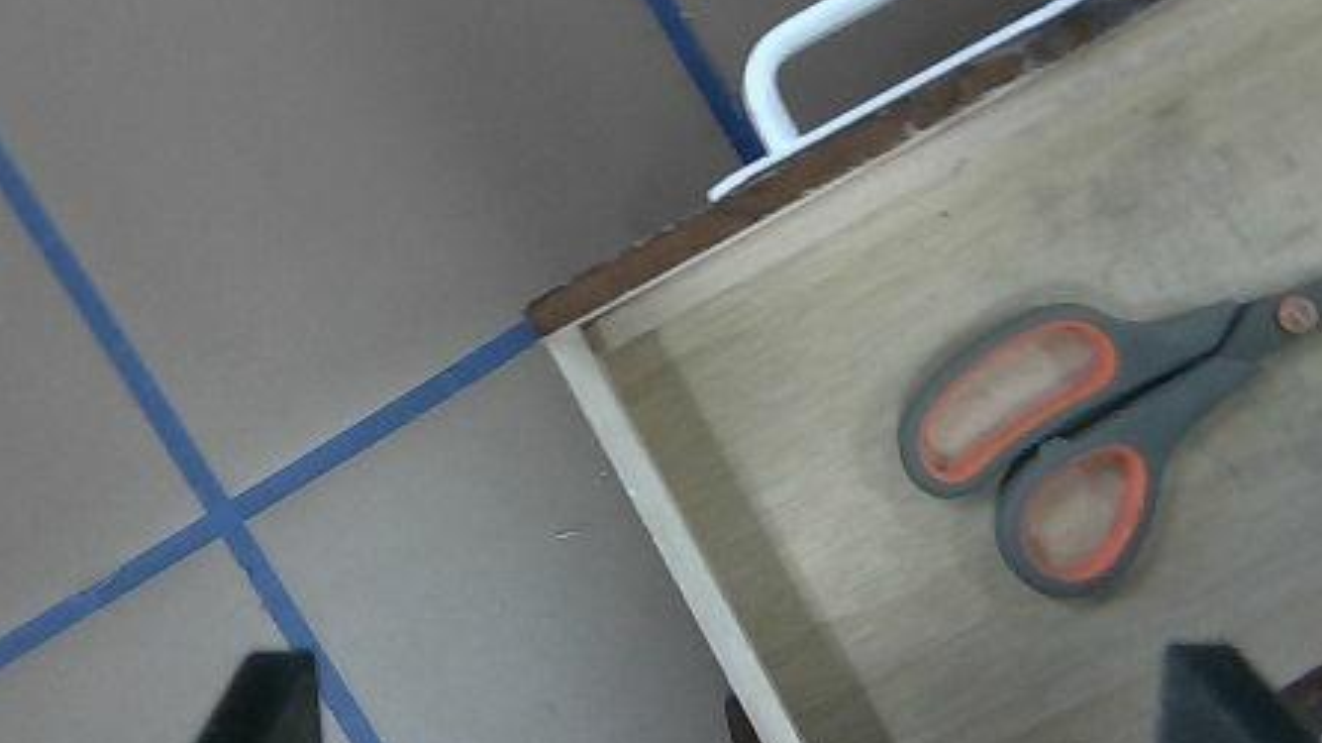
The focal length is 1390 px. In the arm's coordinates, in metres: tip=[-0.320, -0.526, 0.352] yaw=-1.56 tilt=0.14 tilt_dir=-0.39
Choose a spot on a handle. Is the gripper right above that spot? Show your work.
Handle: at (1035, 375)
Going straight down, the gripper lands at: (652, 358)
Offset right in the image ≈ 0.111 m
Offset up in the image ≈ -0.007 m
Image right, in the arm's axes = (cos(yaw), sin(yaw)) = (cos(-1.56), sin(-1.56)) = (0.011, -1.000)
Image up, in the arm's axes = (-sin(yaw), cos(yaw)) = (1.000, 0.011)
Move = offset right × image right + offset up × image up = 0.111 × (0.011, -1.000) + (-0.007) × (1.000, 0.011) = (-0.006, -0.111) m
New position = tip + move = (-0.320, -0.526) + (-0.006, -0.111) = (-0.326, -0.637) m
Distance to move = √((-0.006)² + (-0.111)²) = 0.111 m
Lined up (within 0.02 m)? 0.111 ≥ 0.02, so no
